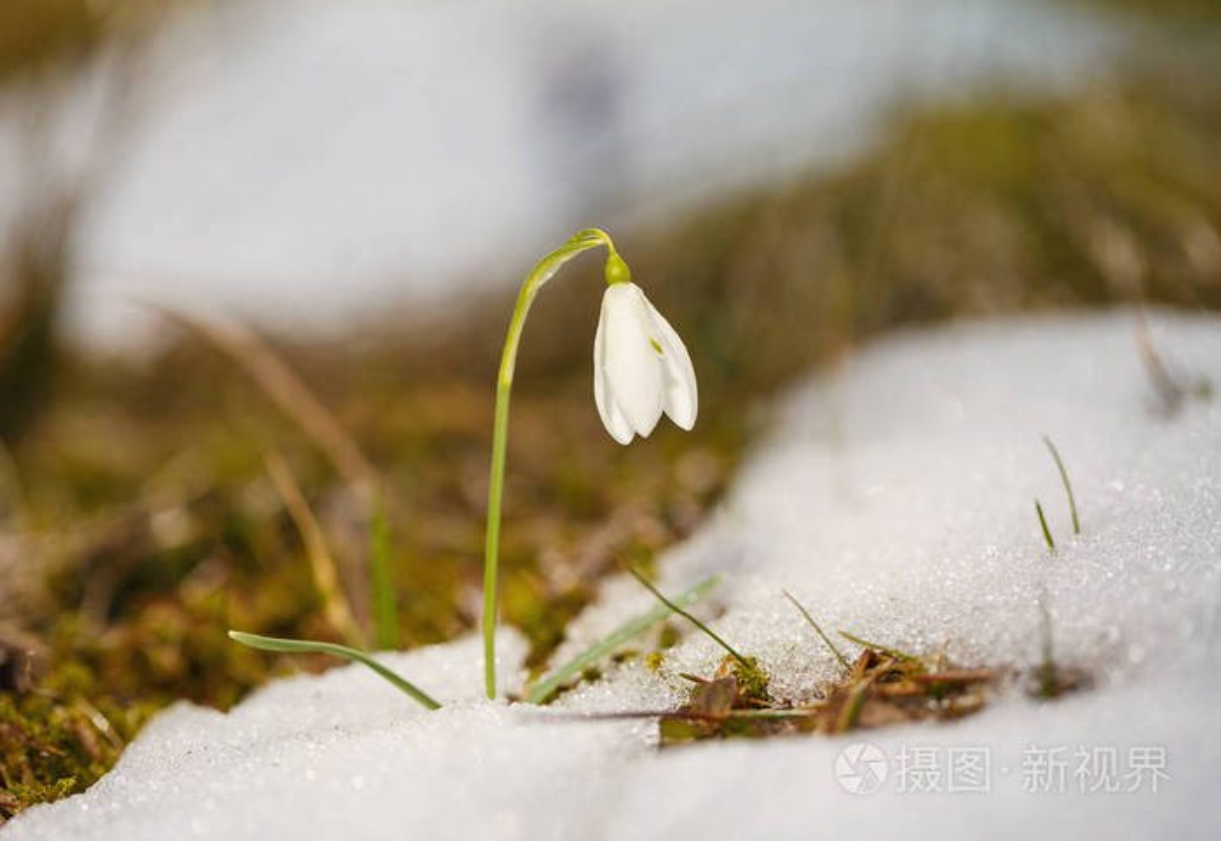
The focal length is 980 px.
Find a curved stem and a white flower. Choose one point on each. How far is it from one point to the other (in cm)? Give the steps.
Curved stem: pixel (501, 431), depth ≈ 14.2 cm
White flower: pixel (639, 367), depth ≈ 13.2 cm
Offset across the image ≈ 2.1 cm
Depth offset = 14.2 - 13.2 = 1.0 cm
Straight-line distance = √(offset across the image² + depth offset²) = √(2.1² + 1.0²) = 2.3 cm
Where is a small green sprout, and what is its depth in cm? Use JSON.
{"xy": [335, 651], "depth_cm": 13.5}
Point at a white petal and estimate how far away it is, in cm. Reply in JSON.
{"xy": [630, 356], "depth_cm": 13.2}
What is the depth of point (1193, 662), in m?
0.116
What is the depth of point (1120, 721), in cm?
11.2
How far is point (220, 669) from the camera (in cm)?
18.8
